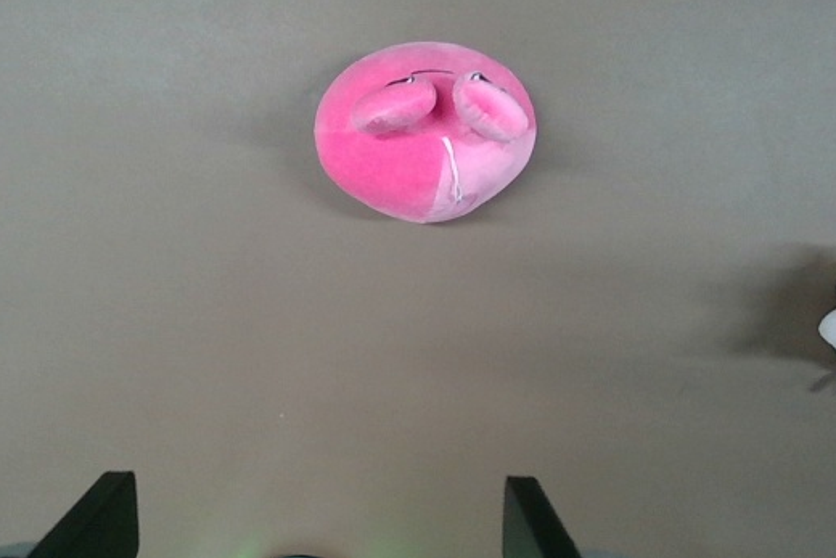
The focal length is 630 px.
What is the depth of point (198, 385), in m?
0.673
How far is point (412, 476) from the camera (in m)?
0.683
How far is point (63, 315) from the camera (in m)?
0.664
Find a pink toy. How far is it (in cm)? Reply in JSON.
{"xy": [425, 129], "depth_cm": 45.9}
